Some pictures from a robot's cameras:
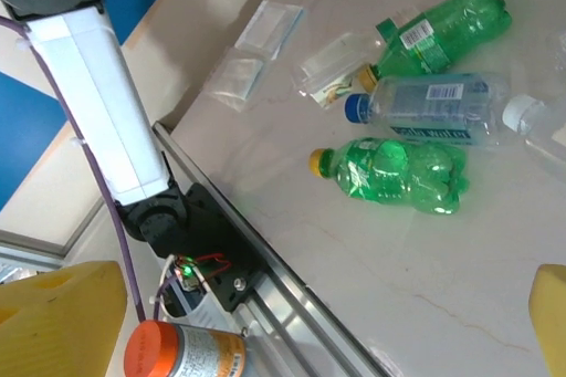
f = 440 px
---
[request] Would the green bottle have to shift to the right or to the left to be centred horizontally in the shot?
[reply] left
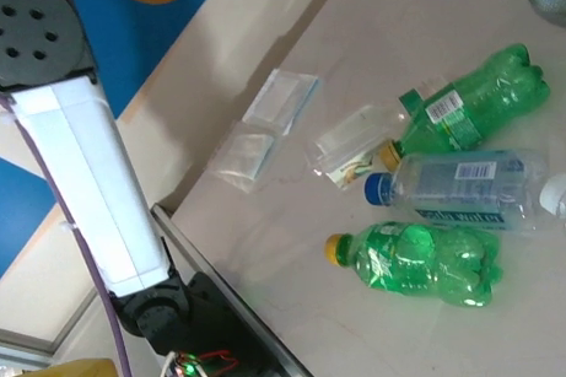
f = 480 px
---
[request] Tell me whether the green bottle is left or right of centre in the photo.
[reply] right
